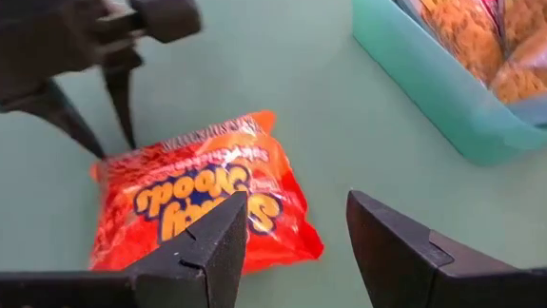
What distance is the packet seen at [196, 204] from the camera at? In centimetres, please. 18.1 centimetres
What distance is the point at [27, 226] from the camera at? In centimetres, please. 24.1 centimetres
What distance is the point at [35, 124] from the camera at? In centimetres, please. 28.5 centimetres
What distance is the point at [308, 154] from the camera at? In centimetres, please. 24.1 centimetres
What distance is the point at [314, 40] from the camera at? In centimetres, please. 29.1 centimetres
What distance is the point at [429, 202] from the camera at? In centimetres, please. 21.4 centimetres
